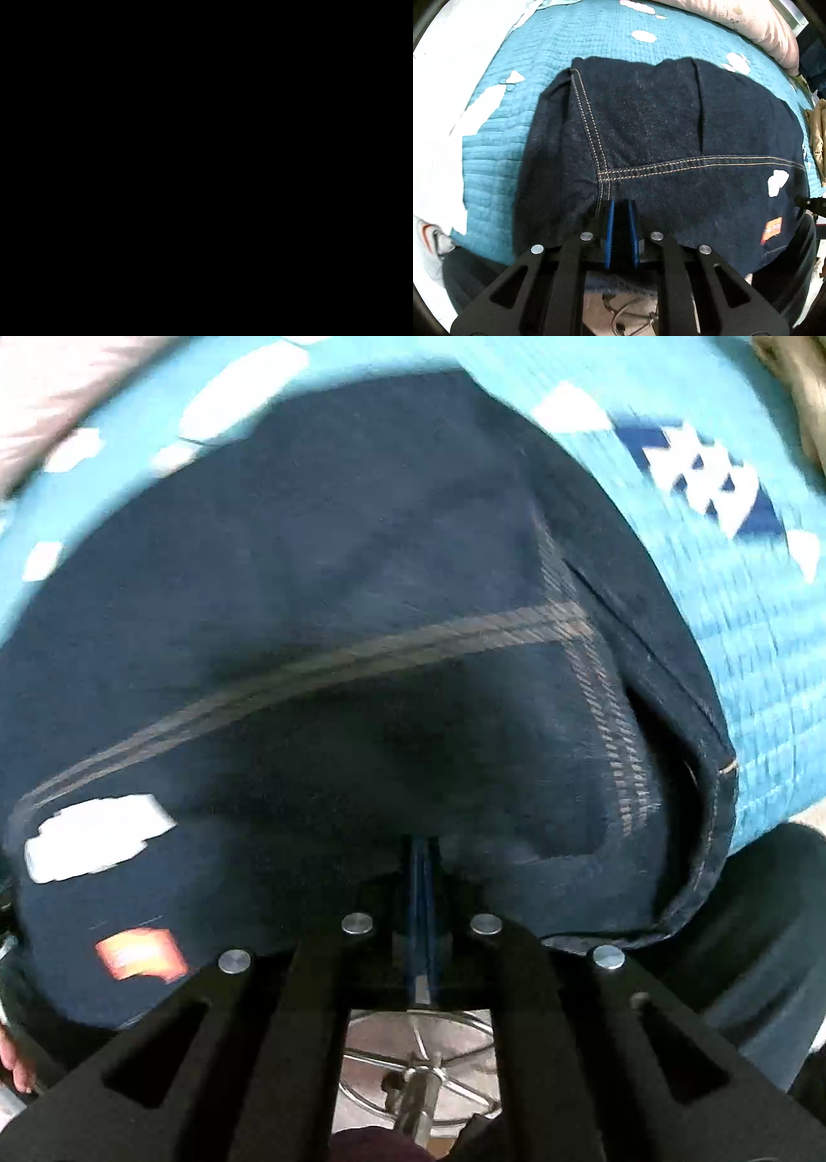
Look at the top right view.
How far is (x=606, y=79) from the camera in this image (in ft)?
0.46

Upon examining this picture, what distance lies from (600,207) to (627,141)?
0.06 meters

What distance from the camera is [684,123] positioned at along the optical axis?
0.14 meters

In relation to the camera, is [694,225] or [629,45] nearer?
[694,225]

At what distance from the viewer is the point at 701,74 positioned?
144 millimetres

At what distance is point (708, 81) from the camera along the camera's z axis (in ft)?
0.47

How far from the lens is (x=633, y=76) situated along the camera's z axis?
141 mm

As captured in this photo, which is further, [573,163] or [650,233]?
[573,163]

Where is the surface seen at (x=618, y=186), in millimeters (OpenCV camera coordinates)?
(-2, 14, 129)

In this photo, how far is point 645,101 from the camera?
0.14 meters

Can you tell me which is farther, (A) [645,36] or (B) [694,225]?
(A) [645,36]

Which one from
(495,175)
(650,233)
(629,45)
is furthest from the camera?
(629,45)

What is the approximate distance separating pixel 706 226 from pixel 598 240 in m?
0.10

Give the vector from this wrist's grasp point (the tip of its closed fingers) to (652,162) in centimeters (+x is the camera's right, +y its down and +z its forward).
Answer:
(2.7, -4.0, 0.1)

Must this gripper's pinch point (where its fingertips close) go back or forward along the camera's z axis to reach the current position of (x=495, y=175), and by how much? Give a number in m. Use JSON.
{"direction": "forward", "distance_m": 0.034}

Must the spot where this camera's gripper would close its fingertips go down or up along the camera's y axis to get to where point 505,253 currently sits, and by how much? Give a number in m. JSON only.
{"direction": "down", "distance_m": 0.077}

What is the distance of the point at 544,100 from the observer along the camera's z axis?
154 millimetres

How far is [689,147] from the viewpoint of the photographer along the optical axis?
0.442ft

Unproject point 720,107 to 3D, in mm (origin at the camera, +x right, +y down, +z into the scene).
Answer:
(110, -67, 140)

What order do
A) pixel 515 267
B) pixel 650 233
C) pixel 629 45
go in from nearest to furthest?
pixel 515 267 → pixel 650 233 → pixel 629 45

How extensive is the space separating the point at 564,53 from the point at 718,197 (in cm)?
29.4

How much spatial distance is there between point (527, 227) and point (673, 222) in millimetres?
133

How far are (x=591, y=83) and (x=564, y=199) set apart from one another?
0.366ft

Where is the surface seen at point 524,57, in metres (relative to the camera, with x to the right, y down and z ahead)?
(-0.171, -0.199, 0.194)

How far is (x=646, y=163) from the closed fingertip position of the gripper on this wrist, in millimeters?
45

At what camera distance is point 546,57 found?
0.647 feet

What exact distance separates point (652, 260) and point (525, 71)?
11.41 inches
